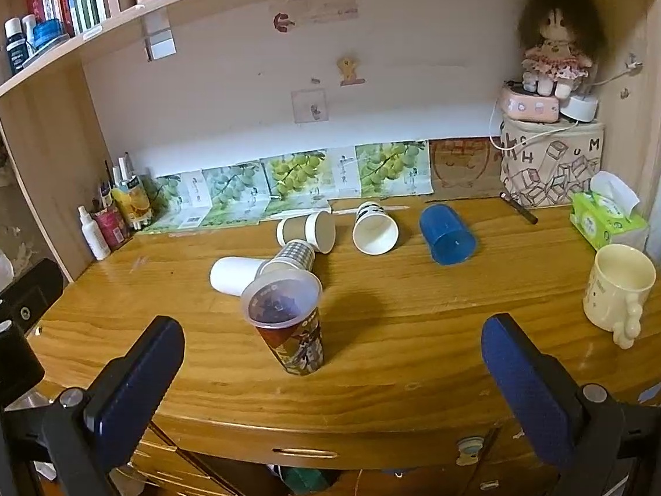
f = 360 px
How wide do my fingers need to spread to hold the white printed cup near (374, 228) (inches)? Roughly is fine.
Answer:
3
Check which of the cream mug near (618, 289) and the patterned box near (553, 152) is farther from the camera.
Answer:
patterned box
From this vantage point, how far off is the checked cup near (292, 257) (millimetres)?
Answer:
511
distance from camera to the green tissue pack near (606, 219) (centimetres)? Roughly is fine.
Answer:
44
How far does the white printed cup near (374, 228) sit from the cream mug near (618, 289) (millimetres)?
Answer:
379
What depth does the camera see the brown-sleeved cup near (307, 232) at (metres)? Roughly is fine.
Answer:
0.58
